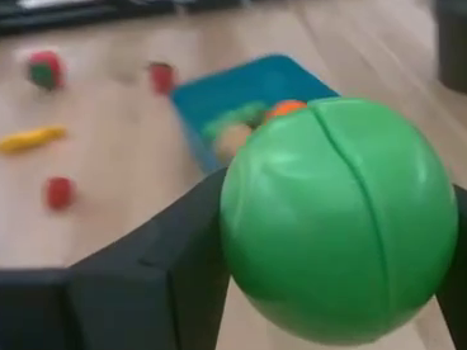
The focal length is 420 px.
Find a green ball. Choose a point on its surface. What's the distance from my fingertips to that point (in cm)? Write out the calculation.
Where the fingertips would meet: at (325, 199), depth ≈ 10.9 cm
Green ball: at (342, 214), depth ≈ 7.0 cm
Forward = object depth - fingertip depth = 7.0 - 10.9 = -3.9 cm
Right of the fingertips ≈ -0.1 cm
Down from the fingertips ≈ -0.4 cm
Straight-line distance = sqrt(forward^2 + right^2 + down^2) = sqrt((-3.9)^2 + (-0.1)^2 + (-0.4)^2) = 3.9 cm
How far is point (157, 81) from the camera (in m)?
0.505
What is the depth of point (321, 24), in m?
0.649
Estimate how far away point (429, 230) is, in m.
0.072
